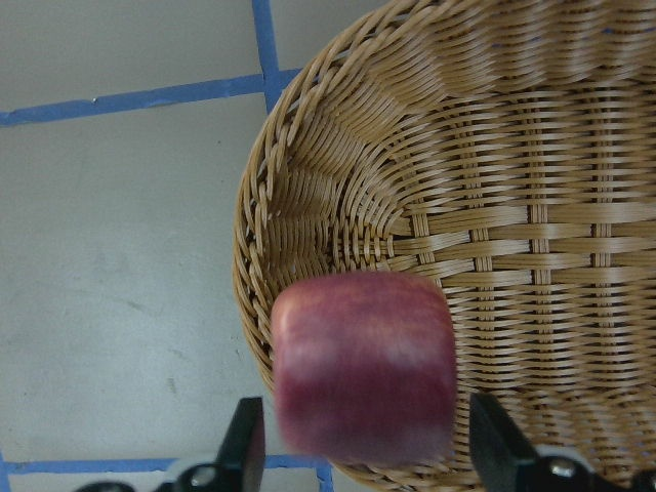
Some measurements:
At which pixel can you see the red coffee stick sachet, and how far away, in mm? No red coffee stick sachet visible
Say how far the spot at pixel <218, 146> is from the spot at pixel <429, 304>. Report lengths in mm. Leave out the unit. 161
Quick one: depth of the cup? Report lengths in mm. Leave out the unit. Not visible
Estimate depth: the spot at pixel <197, 435>. Report lengths in mm. Leave out the unit. 320
